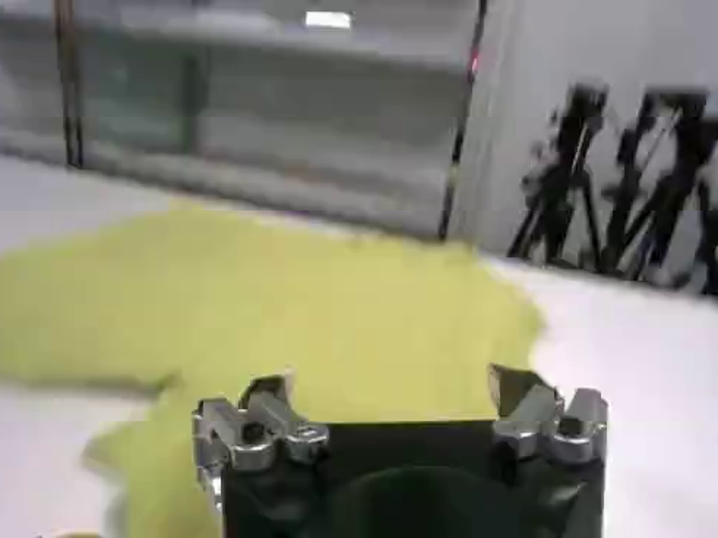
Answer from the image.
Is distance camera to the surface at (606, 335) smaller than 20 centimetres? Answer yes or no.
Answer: no
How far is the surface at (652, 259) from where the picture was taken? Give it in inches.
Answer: It's about 45.2 inches away.
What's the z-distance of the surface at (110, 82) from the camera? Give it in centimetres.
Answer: It's roughly 160.3 centimetres from the lens.
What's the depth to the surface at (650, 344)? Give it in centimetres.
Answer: About 45.7 centimetres.
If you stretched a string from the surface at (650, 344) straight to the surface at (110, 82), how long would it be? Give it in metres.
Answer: Best guess: 1.714 metres.
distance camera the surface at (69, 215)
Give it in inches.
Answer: That's 24.9 inches.
